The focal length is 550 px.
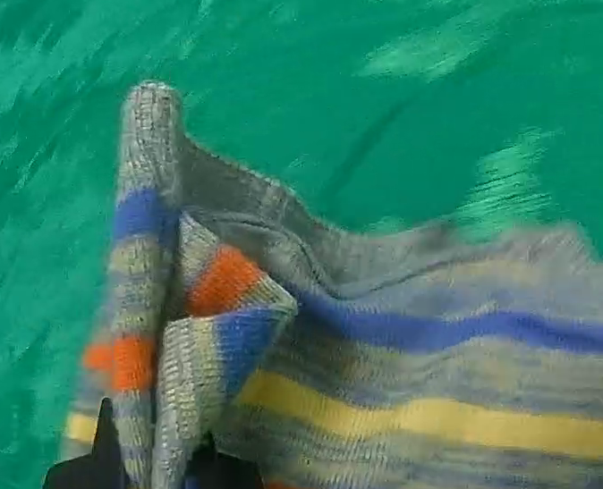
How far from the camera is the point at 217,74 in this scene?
0.840 feet

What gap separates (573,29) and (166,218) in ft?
0.582

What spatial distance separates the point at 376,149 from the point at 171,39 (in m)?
0.145

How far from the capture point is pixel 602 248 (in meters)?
0.158

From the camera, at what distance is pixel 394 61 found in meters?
0.218

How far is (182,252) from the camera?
122 millimetres

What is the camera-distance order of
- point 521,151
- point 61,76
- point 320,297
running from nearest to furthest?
point 320,297 < point 521,151 < point 61,76

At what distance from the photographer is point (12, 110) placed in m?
0.328

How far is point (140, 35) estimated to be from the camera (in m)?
0.297

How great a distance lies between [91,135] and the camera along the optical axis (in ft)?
0.913

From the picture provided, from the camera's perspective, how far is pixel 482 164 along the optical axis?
18.7 centimetres

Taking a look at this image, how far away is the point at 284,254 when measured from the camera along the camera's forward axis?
0.529 ft

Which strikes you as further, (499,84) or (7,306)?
(7,306)

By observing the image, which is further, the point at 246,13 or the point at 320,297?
the point at 246,13

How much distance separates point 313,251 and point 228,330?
0.062 metres

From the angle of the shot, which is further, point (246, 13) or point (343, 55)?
point (246, 13)

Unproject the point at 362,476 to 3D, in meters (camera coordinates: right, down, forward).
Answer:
(0.017, 0.056, 0.127)

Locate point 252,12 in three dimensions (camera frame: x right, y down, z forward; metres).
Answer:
(-0.020, -0.118, 0.265)

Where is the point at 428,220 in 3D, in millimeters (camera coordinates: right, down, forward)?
(44, -8, 185)

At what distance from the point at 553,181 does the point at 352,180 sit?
0.074m

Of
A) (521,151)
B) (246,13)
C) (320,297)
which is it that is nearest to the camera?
(320,297)

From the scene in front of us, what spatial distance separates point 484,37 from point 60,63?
0.263 metres

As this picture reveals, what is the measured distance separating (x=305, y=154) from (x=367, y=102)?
0.033 m
